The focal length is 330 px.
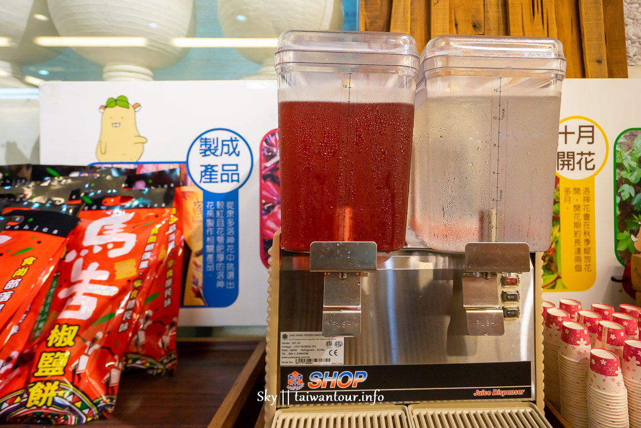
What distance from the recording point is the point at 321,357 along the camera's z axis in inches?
28.5

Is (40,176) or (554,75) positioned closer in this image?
(554,75)

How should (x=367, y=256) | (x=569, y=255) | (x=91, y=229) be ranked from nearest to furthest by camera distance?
(x=367, y=256) < (x=91, y=229) < (x=569, y=255)

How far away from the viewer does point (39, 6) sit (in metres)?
1.33

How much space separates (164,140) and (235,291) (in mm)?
644

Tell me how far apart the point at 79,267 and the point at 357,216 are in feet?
2.81

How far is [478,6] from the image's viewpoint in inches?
50.7

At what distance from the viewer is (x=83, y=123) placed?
1271mm

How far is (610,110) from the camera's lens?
125 cm

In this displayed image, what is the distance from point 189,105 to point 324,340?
1.03m

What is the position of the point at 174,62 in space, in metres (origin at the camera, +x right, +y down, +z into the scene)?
(-0.59, -0.61, 1.34)

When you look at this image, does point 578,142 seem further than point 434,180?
Yes

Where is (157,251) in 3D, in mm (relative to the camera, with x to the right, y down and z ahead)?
(-501, 114, 1016)

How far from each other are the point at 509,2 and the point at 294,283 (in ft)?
4.45

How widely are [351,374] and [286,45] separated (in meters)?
0.70

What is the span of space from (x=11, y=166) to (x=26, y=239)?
40 cm

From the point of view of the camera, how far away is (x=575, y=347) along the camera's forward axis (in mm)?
790

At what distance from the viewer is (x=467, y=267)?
63cm

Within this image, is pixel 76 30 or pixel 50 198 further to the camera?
pixel 76 30

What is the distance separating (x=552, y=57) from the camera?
67cm

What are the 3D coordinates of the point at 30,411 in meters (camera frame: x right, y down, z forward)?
(-0.70, 0.48, 0.80)

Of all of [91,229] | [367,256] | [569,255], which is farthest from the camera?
[569,255]

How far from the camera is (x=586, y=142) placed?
1255 mm
